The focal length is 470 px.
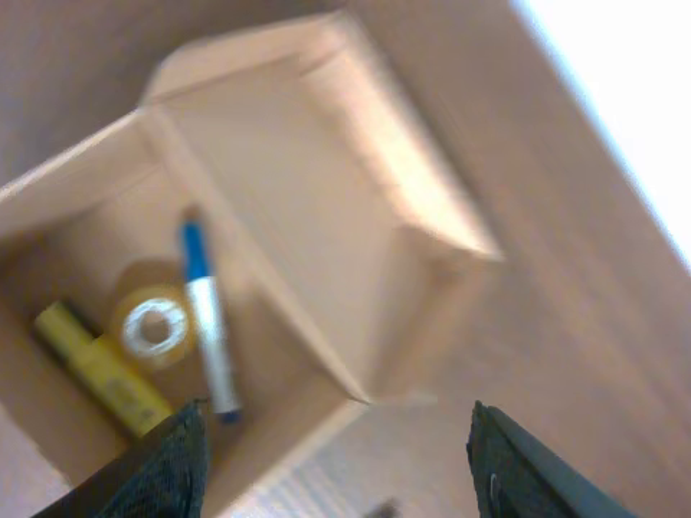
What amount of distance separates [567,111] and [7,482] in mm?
513

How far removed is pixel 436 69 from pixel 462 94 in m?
0.03

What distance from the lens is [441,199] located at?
32.2 centimetres

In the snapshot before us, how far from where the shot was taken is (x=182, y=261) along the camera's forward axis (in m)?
0.33

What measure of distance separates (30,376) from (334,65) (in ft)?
0.85

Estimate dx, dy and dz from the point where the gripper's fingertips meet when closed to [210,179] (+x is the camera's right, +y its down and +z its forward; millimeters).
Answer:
(-67, -75, 140)

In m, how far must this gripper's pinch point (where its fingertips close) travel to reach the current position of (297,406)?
0.22

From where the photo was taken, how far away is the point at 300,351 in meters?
0.35

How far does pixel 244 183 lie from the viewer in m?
0.25

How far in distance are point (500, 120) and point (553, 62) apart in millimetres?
79

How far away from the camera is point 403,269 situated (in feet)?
1.04

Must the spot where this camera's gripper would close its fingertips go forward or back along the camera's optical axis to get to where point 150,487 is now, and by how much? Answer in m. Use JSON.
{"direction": "back", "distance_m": 0.028}

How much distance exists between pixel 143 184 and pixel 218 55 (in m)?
0.12

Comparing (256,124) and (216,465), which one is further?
(216,465)

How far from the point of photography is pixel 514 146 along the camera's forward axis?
401 millimetres

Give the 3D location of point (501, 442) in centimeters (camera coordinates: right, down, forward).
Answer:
(2.6, 3.0, 7.7)

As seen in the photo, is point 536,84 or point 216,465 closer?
point 216,465

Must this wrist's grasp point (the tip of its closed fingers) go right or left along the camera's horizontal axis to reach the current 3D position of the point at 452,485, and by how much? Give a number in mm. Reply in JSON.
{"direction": "right", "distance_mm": 88}

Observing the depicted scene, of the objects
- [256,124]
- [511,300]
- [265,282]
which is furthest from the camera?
[511,300]

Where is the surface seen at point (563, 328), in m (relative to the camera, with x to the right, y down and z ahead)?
(0.192, 0.061, 0.412)

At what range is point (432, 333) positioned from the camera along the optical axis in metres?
0.29

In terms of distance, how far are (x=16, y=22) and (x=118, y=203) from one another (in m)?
0.13

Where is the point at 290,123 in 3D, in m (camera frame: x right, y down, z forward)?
(-0.035, -0.085, 0.290)

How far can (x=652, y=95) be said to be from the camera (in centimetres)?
37.5

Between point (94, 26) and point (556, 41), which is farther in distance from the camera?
point (556, 41)

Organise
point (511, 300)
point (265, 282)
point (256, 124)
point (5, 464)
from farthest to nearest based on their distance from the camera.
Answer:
point (511, 300) > point (5, 464) > point (256, 124) > point (265, 282)

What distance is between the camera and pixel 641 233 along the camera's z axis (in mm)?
438
